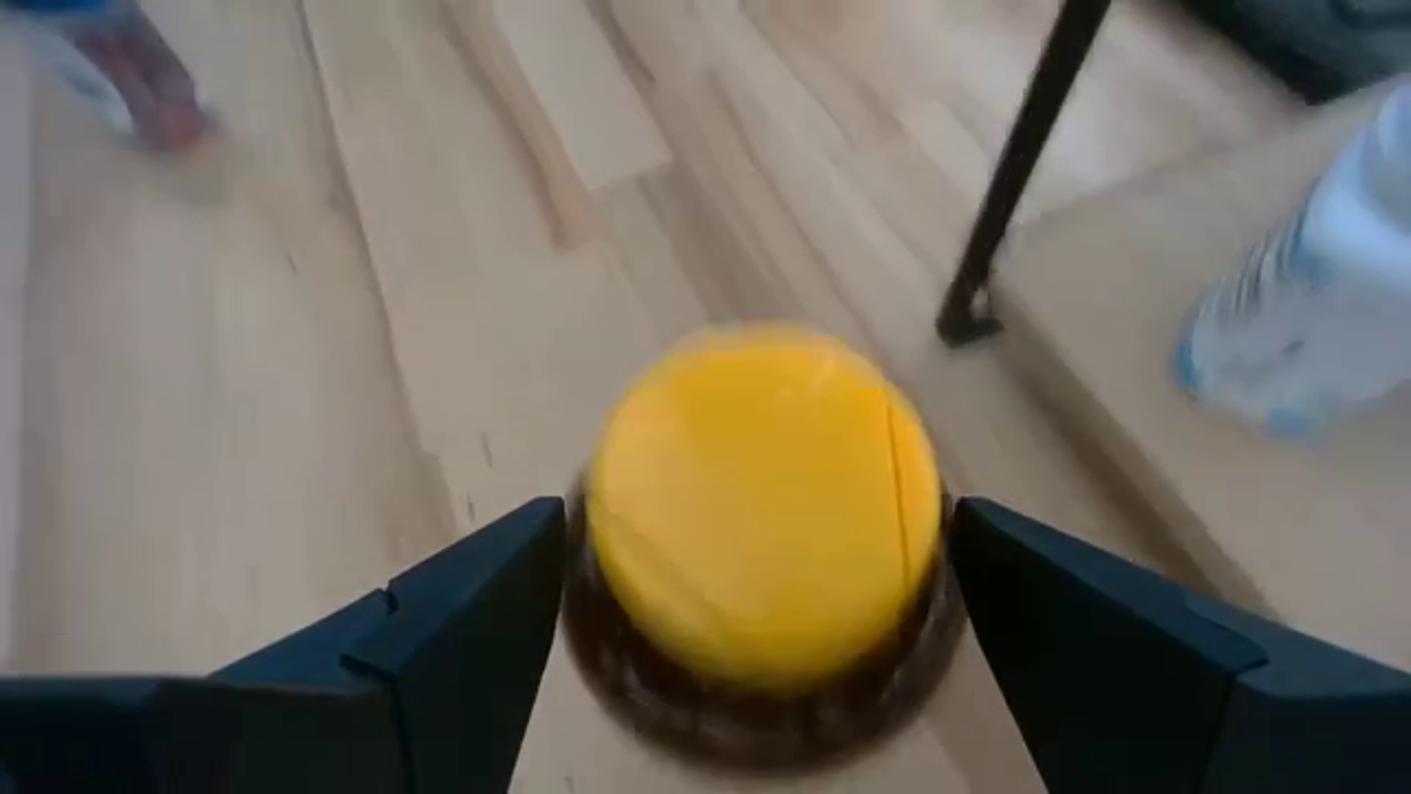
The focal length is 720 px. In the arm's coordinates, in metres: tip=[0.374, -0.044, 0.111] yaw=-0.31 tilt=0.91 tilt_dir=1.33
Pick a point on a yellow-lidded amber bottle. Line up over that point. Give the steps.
Yellow-lidded amber bottle: pixel (761, 530)
Going straight down, the gripper lands at: (768, 522)
Error right in the picture ≈ -0.002 m
Error up in the picture ≈ -0.008 m
Picture right, in the arm's axes = (cos(yaw), sin(yaw)) = (cos(-0.31), sin(-0.31)) = (0.952, -0.305)
Picture up, in the arm's axes = (-sin(yaw), cos(yaw)) = (0.305, 0.952)
Move = error right · picture right + error up · picture up = -0.002 · (0.952, -0.305) + (-0.008) · (0.305, 0.952) = (-0.004, -0.007) m
New position = tip + move = (0.374, -0.044) + (-0.004, -0.007) = (0.370, -0.051) m
Distance to move = √((-0.004)² + (-0.007)²) = 0.008 m
Lined up to begin with (within 0.02 m)? 0.008 < 0.02, so yes
